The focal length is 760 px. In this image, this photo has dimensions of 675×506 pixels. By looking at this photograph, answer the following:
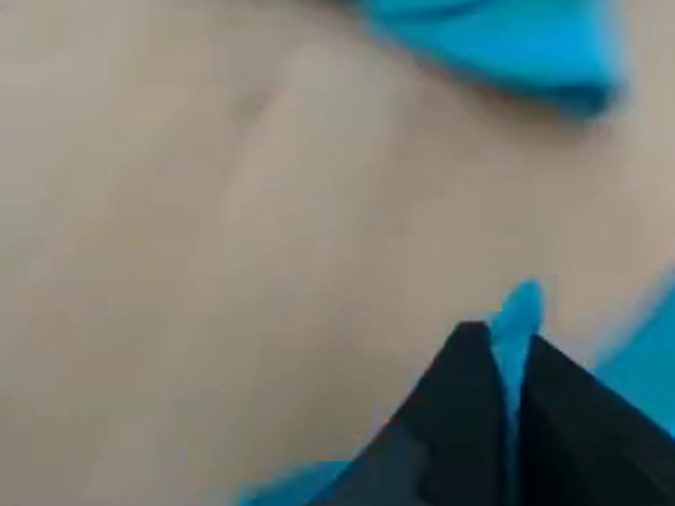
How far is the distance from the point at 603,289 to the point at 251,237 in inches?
5.24

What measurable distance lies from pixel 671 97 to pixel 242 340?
0.245 meters

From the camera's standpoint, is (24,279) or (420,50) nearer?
(24,279)

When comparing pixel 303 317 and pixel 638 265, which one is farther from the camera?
pixel 638 265

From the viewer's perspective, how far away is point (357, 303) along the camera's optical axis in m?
0.246

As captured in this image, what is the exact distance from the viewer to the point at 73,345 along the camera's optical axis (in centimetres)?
21.4

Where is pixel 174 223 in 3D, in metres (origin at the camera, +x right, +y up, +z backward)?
(-0.049, 0.009, -0.240)

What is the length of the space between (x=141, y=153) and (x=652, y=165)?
21.4cm

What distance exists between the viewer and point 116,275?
227 millimetres

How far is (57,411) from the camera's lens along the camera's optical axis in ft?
0.672

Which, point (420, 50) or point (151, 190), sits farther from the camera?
point (420, 50)

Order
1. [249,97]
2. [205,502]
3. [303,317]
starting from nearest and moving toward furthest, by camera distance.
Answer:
1. [205,502]
2. [303,317]
3. [249,97]

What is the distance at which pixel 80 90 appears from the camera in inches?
9.97

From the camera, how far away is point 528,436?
78 mm

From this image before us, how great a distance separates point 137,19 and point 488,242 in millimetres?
147

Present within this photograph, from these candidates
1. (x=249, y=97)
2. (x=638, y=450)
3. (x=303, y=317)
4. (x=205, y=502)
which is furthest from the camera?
(x=249, y=97)

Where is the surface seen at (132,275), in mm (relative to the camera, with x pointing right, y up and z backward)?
(-59, -6, -228)

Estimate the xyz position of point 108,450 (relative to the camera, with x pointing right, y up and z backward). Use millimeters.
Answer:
(-58, -51, -204)

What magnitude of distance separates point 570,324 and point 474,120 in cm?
9.0

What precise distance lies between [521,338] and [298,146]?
0.589ft

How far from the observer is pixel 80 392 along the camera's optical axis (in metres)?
0.209

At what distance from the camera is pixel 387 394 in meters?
0.234

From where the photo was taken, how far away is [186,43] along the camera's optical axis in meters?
0.276
